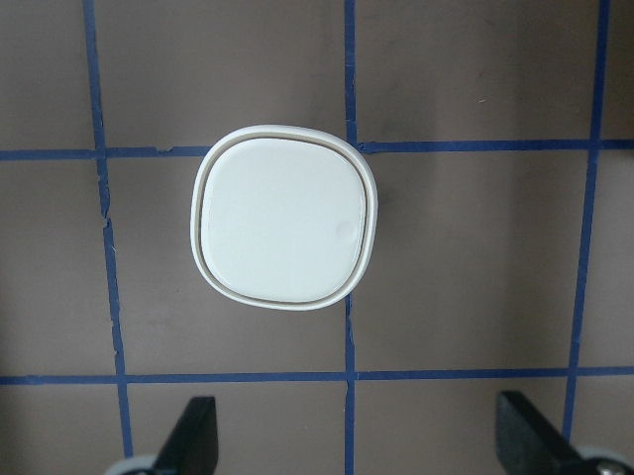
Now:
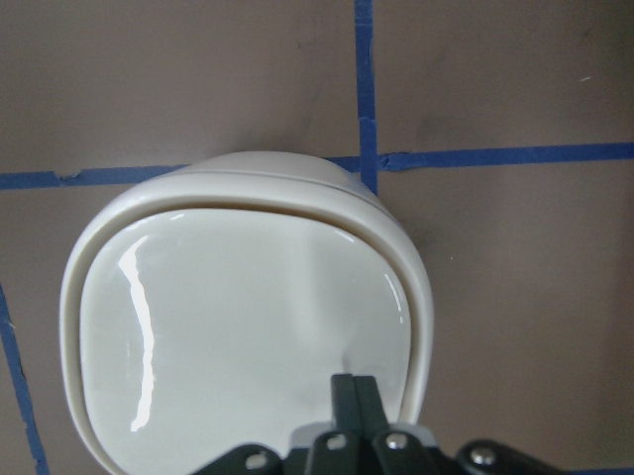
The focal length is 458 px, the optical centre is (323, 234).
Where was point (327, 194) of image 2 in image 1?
[326, 135]
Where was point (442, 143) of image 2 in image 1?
[396, 137]
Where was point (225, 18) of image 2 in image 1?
[269, 59]
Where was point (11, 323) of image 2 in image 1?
[113, 247]
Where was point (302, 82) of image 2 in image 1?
[312, 97]
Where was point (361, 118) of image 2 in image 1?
[347, 120]
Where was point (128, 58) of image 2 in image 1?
[209, 80]
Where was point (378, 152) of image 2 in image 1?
[357, 141]
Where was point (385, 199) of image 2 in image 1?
hidden
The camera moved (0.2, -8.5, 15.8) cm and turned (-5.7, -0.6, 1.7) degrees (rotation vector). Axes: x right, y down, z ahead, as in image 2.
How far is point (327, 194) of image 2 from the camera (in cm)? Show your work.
Match in image 1: (326, 135)
Lens distortion: small
Without the rotation = (326, 135) rotated by (5.7, 0.6, -1.7) degrees = (327, 86)
Parallax in y = 86 - 194 = -108 px
Pixels from centre = 86 - 234 = -148 px
Depth = (focal length · move down - pixels from centre · move ahead) / parallax = (458 · (-8.5) - (-148) · 15.8) / (-108) = (-3893 - (-2338.4)) / (-108) = -1554.6 / (-108) = 14.4 cm
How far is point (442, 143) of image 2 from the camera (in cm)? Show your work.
Match in image 1: (396, 137)
Lens distortion: small
Without the rotation = (396, 137) rotated by (5.7, 0.6, -1.7) degrees = (399, 86)
Parallax in y = 86 - 143 = -57 px
Pixels from centre = 86 - 234 = -148 px
Depth = (focal length · move down - pixels from centre · move ahead) / parallax = (458 · (-8.5) - (-148) · 15.8) / (-57) = (-3893 - (-2338.4)) / (-57) = -1554.6 / (-57) = 27.3 cm
